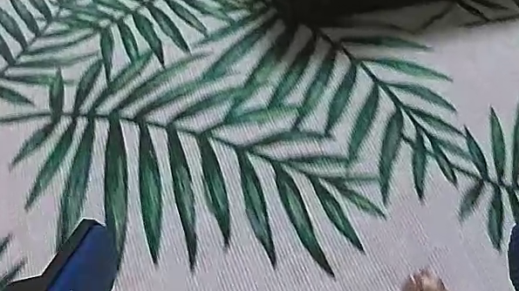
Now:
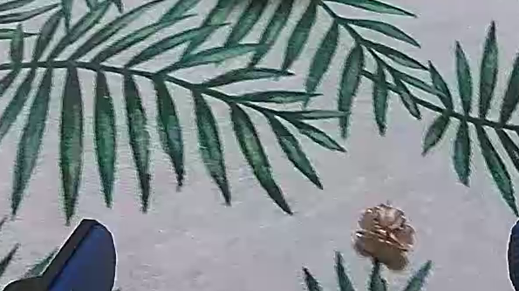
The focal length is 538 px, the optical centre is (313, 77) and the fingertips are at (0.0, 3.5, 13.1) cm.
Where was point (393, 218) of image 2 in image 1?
[435, 286]
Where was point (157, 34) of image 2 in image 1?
[200, 90]
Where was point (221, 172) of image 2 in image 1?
[267, 233]
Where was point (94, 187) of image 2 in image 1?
[141, 245]
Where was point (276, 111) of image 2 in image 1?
[319, 174]
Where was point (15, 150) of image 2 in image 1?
[58, 202]
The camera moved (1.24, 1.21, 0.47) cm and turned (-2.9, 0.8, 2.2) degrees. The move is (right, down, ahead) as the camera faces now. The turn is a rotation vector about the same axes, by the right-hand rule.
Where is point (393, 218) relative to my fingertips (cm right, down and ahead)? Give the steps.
In image 1: (435, 286)
Lens distortion: too large to triangulate
Depth by eye ≈ 13.6 cm
Right of the camera ≈ 2.1 cm
Down from the camera ≈ 3.7 cm
Offset = (right, down, depth) − fingertips = (2.1, 3.7, 13.6) − (0.0, 3.5, 13.1) = (2.1, 0.2, 0.5) cm
Between the fingers? maybe
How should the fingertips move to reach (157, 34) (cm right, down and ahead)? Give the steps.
In image 1: (200, 90)
Lens distortion: too large to triangulate
Depth by eye ≈ 18.8 cm
Right of the camera ≈ -5.6 cm
Down from the camera ≈ -1.6 cm
Offset = (right, down, depth) − fingertips = (-5.6, -1.6, 18.8) − (0.0, 3.5, 13.1) = (-5.6, -5.1, 5.7) cm
Between the fingers? no
